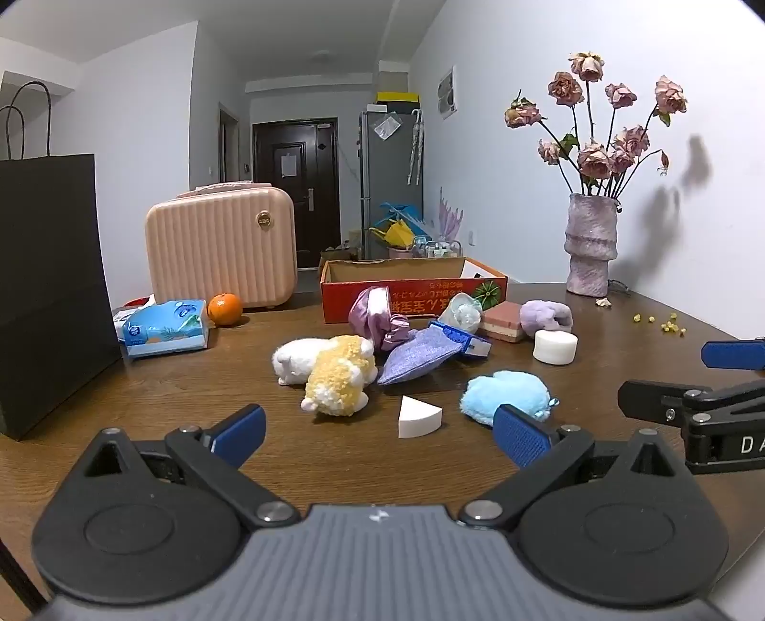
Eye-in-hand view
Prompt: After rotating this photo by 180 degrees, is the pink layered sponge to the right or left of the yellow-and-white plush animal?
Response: left

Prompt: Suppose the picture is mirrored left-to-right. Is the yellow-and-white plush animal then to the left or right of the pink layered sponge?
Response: right

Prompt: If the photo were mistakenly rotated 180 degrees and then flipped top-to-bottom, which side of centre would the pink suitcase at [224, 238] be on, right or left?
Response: right

